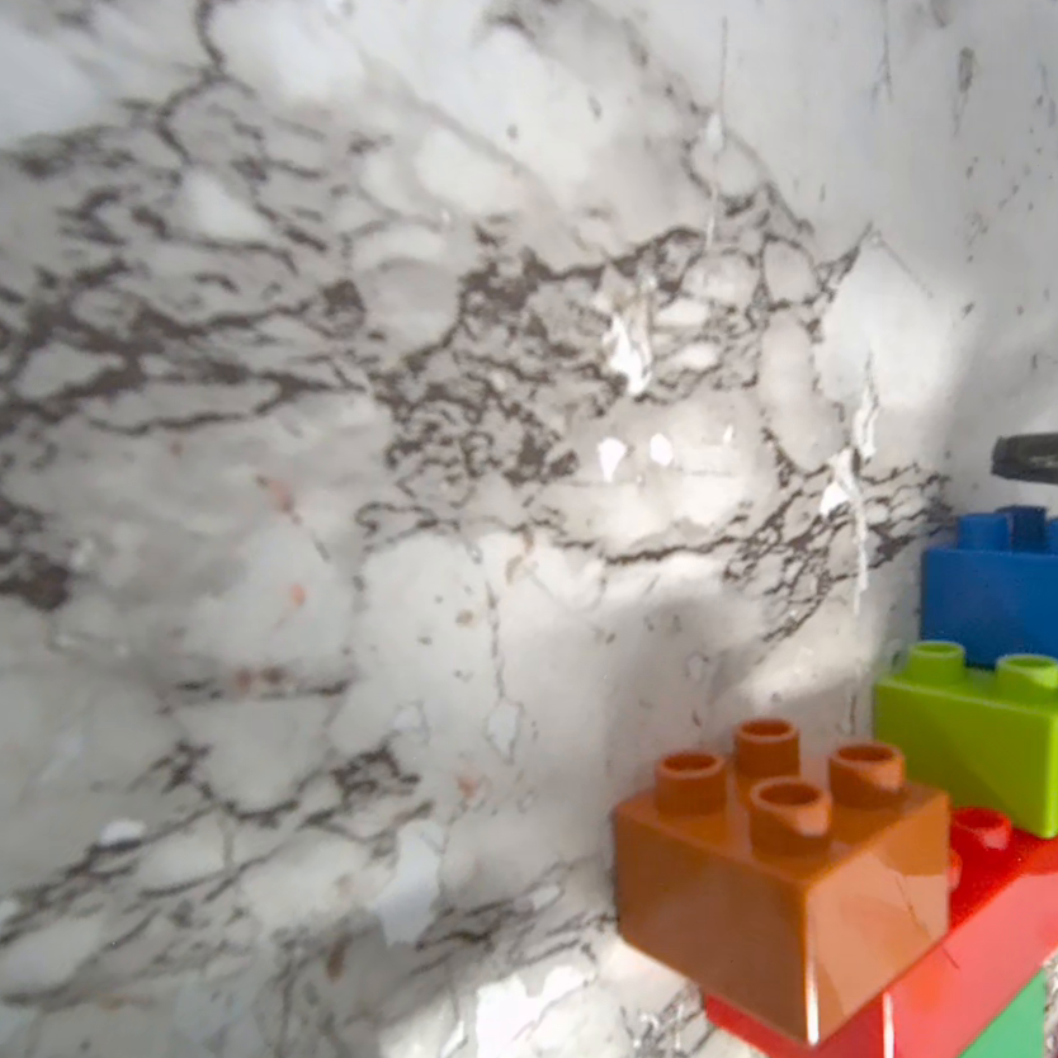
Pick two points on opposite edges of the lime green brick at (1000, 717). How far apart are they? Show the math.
Actual size ≈ 2.4 cm
Edge pixels: (980, 805), (1015, 655)
Size in pixels = √((1015 − 980)² + (805 − 655)²) = 154 px
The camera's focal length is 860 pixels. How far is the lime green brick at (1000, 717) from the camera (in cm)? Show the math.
Distance = focal length × actual size ÷ size in pixels = 860 × 2.4 ÷ 154 = 13.4 cm
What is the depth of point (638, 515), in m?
0.12
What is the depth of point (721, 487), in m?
0.12
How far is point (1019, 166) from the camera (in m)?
0.17
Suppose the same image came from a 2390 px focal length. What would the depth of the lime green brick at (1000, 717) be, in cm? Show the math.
Distance = focal length × actual size ÷ size in pixels = 2390 × 2.4 ÷ 154 = 37.2 cm
